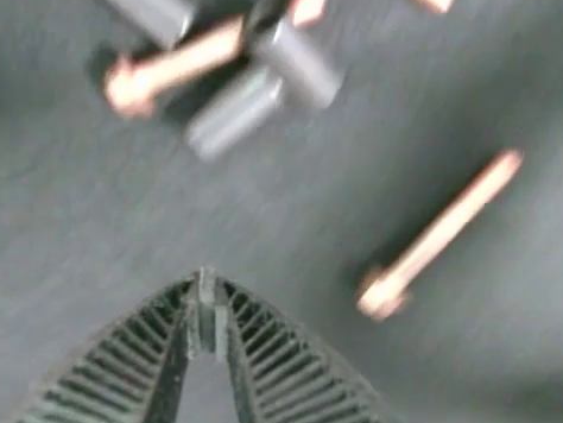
the depth at the loose bolt seen at (x=441, y=235)? No need to be exact. Around 0.20 m.
Need depth of the spot at pixel (x=2, y=69) from the camera. No need to be exact. Around 0.17 m.
Report the depth value at the spot at pixel (x=16, y=83). No need to be exact. Around 0.17 m.
What's the spatial distance between the spot at pixel (x=16, y=83) and the loose bolt seen at (x=441, y=235)? No need to be exact. Around 0.15 m.
What depth would a depth sensor at the camera report for the spot at pixel (x=539, y=168)? No need to be exact. Around 0.19 m.
What's the camera depth reading for the spot at pixel (x=422, y=68)? No need to be exact. Around 0.17 m.
For this image, is the spot at pixel (x=297, y=17) less than 0.4 m away from the camera? Reply YES or NO. YES.
What's the depth to the spot at pixel (x=543, y=161)? No need to be exact. Around 0.19 m.
